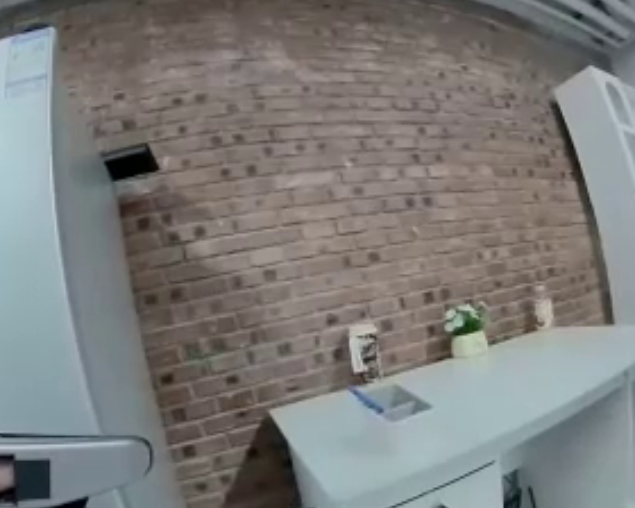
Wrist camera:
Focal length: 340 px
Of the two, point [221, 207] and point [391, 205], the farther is point [391, 205].
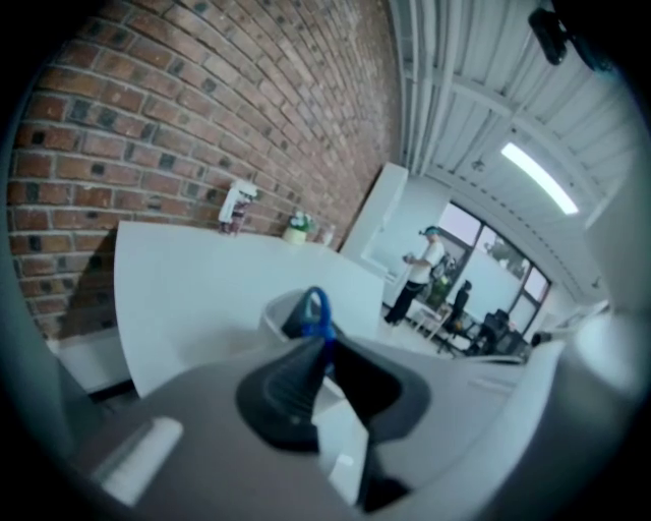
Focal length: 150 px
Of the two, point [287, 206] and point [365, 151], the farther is point [365, 151].
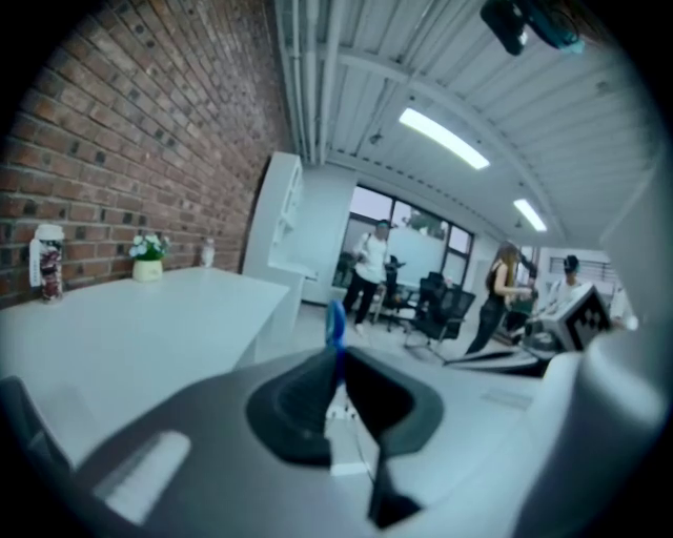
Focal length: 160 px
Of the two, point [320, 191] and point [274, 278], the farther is point [320, 191].
